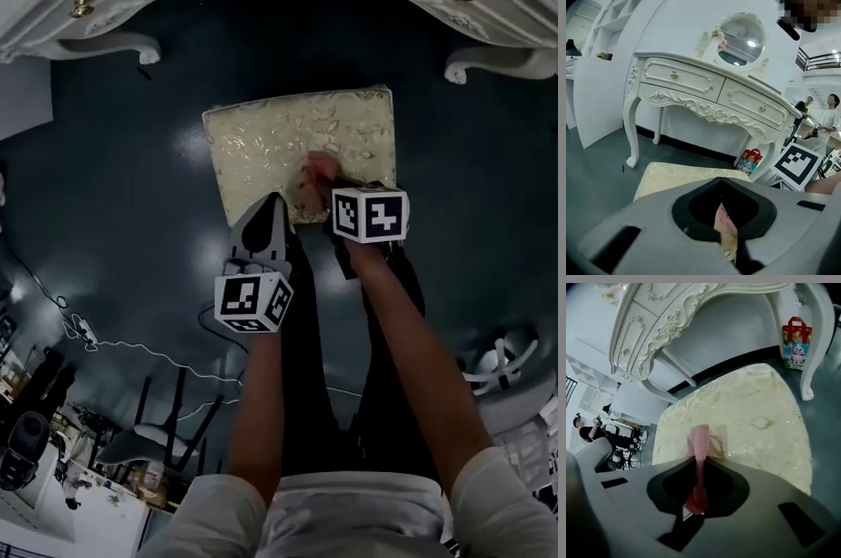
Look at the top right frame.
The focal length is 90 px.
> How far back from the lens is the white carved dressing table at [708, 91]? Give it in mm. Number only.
337
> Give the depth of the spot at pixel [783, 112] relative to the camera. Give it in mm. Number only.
295
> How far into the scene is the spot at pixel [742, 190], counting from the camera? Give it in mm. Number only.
69
